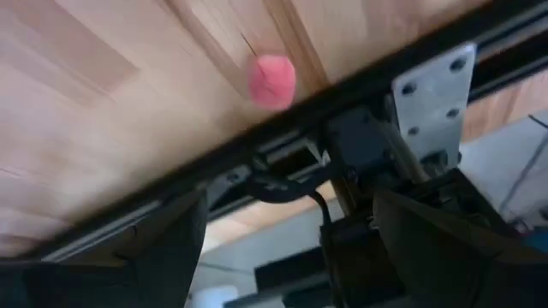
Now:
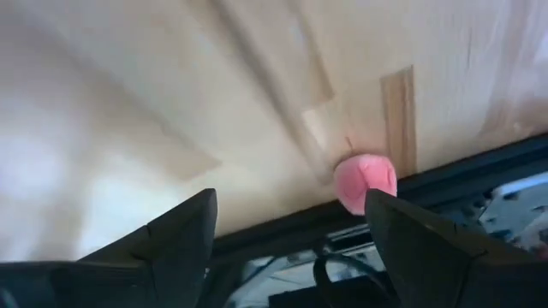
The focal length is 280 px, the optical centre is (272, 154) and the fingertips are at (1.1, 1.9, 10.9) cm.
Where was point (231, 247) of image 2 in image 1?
[180, 176]
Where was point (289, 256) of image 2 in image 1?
[228, 173]
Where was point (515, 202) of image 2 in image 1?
[412, 97]
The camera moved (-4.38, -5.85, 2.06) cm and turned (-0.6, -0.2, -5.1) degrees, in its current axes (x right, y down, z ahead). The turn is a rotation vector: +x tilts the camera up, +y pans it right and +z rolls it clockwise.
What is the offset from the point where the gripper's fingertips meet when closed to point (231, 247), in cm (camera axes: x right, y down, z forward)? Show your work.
Same point in image 1: (180, 176)
Lens distortion: small
With the camera's turn undone = (180, 176) rotated by (0.6, 0.2, 5.1) degrees = (180, 165)
Disparity in y = 165 − 247 = -82 px
Pixels from centre = 165 − 154 = 11 px
Depth = (focal length × move down − pixels from centre × move ahead) / disparity = (280 × (-5.85) − 11 × 2.06) / (-82) = (-1638 − 22.66) / (-82) = -1660.66 / (-82) = 20.3 cm
Right of the camera = (x − centre x) × depth / focal length = (231 − 272) × 20.3 / 280 = -3.0 cm
Down from the camera = (y − centre y) × depth / focal length = (247 − 154) × 20.3 / 280 = 6.7 cm
From the fingertips = (right, down, depth) − fingertips = (-3.0, 6.7, 20.3) − (1.1, 1.9, 10.9) = (-4.1, 4.8, 9.4) cm
If I closed now, would that point be between the fingertips? no
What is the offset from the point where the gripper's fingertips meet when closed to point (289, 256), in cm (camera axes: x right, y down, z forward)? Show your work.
Same point in image 1: (228, 173)
Lens distortion: small
With the camera's turn undone = (228, 173) rotated by (0.6, 0.2, 5.1) degrees = (228, 166)
Disparity in y = 166 − 256 = -90 px
Pixels from centre = 166 − 154 = 12 px
Depth = (focal length × move down − pixels from centre × move ahead) / disparity = (280 × (-5.85) − 12 × 2.06) / (-90) = (-1638 − 24.72) / (-90) = -1662.72 / (-90) = 18.5 cm
Right of the camera = (x − centre x) × depth / focal length = (289 − 272) × 18.5 / 280 = 1.1 cm
Down from the camera = (y − centre y) × depth / focal length = (256 − 154) × 18.5 / 280 = 6.7 cm
From the fingertips = (right, down, depth) − fingertips = (1.1, 6.7, 18.5) − (1.1, 1.9, 10.9) = (0.0, 4.8, 7.6) cm
If I closed now, would that point be between the fingertips? no
